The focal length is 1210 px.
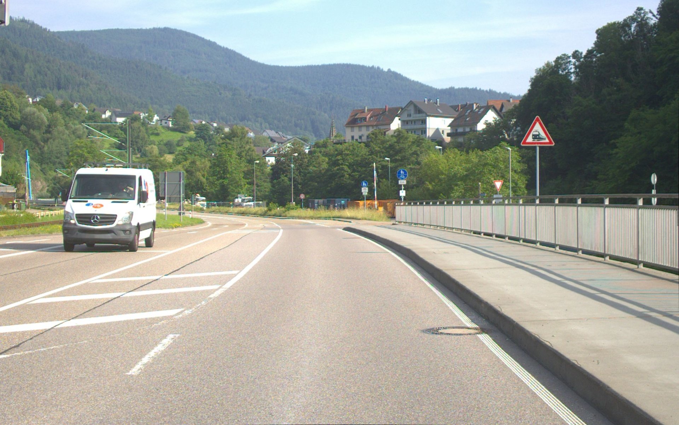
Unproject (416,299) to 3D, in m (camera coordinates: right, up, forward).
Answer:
(1.15, -1.31, 17.53)

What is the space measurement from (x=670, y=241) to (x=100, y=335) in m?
9.26

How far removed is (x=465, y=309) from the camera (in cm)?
1615

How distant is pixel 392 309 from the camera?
53.0 ft

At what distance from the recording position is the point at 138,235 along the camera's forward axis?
32788mm

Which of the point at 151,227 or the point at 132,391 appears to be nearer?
the point at 132,391

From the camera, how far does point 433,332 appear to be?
1344 centimetres

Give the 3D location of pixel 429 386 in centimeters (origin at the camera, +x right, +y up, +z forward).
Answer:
(73, -140, 963)

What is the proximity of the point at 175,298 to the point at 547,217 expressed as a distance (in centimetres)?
1358

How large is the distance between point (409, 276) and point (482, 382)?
12393 millimetres

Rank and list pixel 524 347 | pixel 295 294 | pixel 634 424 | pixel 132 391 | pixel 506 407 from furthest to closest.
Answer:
pixel 295 294
pixel 524 347
pixel 132 391
pixel 506 407
pixel 634 424

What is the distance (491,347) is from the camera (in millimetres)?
12149

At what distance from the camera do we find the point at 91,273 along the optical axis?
22600mm

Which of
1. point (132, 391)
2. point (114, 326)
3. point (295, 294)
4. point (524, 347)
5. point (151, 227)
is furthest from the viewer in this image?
point (151, 227)

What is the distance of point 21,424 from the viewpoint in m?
8.08

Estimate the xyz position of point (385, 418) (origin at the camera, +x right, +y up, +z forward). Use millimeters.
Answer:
(328, -1429, 8293)

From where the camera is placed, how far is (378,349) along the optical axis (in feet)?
39.1

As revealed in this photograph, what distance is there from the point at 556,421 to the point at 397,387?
1777mm

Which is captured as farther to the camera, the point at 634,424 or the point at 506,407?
the point at 506,407

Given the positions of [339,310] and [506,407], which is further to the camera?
[339,310]

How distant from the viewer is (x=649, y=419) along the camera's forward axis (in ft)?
24.3

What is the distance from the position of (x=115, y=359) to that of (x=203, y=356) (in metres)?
0.81

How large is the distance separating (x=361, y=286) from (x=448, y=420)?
459 inches
